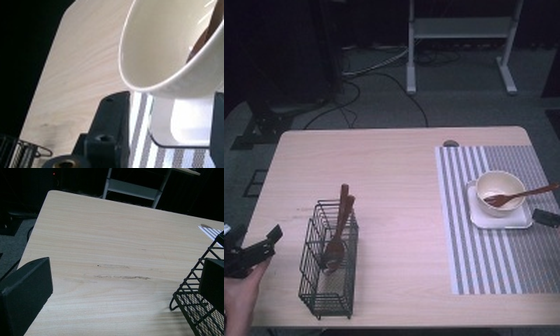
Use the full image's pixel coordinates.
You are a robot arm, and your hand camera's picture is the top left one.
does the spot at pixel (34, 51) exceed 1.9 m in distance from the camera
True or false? False.
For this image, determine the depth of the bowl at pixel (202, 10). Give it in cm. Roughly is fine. The depth is 23 cm.
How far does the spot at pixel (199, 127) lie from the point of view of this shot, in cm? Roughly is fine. 22 cm from the camera.
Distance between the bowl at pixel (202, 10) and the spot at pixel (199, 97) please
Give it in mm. Somewhere around 88 mm.
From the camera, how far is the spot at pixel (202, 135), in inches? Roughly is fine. Around 8 in.
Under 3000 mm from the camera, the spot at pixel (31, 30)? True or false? True.
